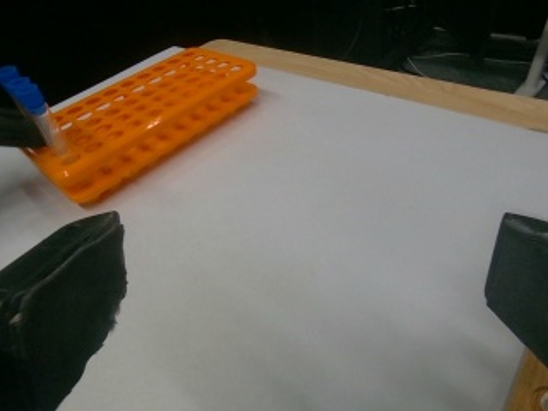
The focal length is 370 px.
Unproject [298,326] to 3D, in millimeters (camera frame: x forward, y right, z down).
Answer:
(233, 15, 75)

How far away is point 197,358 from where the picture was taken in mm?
226

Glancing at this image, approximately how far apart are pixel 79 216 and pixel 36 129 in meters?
0.085

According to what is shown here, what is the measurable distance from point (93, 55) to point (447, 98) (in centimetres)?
101.3

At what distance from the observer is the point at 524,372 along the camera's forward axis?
0.185 metres

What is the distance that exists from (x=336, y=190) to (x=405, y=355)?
146 mm

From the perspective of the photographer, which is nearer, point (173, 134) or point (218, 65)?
point (173, 134)

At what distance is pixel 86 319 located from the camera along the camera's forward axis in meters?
0.070

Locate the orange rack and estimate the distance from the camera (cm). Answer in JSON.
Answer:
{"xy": [153, 103], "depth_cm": 38.1}

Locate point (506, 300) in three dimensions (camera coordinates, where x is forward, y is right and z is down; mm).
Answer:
(79, 49, 20)

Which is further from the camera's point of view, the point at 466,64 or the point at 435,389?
the point at 466,64

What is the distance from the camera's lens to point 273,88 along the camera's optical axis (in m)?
0.470

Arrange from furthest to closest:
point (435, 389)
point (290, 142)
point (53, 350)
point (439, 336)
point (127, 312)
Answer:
1. point (290, 142)
2. point (127, 312)
3. point (439, 336)
4. point (435, 389)
5. point (53, 350)

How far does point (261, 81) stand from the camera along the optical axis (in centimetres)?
49.1

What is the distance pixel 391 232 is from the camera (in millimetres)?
279

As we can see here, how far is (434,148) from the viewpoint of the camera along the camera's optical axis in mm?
342

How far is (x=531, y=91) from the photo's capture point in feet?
4.773

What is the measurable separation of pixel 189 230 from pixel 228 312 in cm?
8.8
